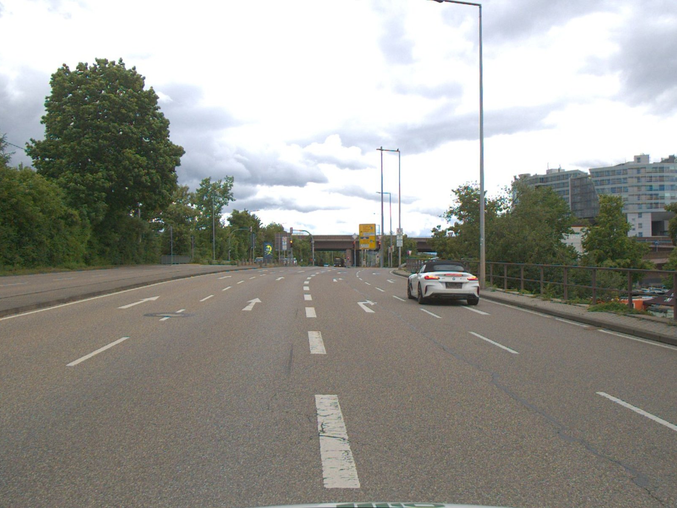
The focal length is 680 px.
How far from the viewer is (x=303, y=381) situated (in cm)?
820

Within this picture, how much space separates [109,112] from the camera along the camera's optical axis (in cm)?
5225

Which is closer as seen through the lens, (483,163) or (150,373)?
(150,373)

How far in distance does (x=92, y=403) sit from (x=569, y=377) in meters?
5.71

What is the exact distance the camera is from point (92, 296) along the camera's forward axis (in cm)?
2149

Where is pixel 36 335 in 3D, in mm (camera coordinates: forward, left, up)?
(12083, 5282, -1358)

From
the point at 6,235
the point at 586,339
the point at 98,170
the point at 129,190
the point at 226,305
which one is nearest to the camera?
the point at 586,339

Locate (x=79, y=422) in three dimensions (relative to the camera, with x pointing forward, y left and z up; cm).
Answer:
(614, 230, -143)

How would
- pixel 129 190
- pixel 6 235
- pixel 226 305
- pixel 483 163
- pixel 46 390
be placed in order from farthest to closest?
pixel 129 190 > pixel 6 235 > pixel 483 163 > pixel 226 305 > pixel 46 390

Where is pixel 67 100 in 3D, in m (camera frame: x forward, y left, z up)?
(53.43, 20.97, 11.32)

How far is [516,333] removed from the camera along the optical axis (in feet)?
44.7

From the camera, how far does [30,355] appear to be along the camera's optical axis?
10.00m

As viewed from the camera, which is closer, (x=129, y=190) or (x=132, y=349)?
(x=132, y=349)

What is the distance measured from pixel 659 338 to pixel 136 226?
58.6 m

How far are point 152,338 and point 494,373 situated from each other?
20.1ft

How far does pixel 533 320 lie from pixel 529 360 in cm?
673

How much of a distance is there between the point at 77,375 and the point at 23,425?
7.85 ft

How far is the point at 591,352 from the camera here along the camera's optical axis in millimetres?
11018

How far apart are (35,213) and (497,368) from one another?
36863mm

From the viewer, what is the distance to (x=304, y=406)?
22.7 ft

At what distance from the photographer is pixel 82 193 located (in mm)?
51509

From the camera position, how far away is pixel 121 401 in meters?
6.94

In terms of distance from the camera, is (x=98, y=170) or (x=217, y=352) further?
(x=98, y=170)
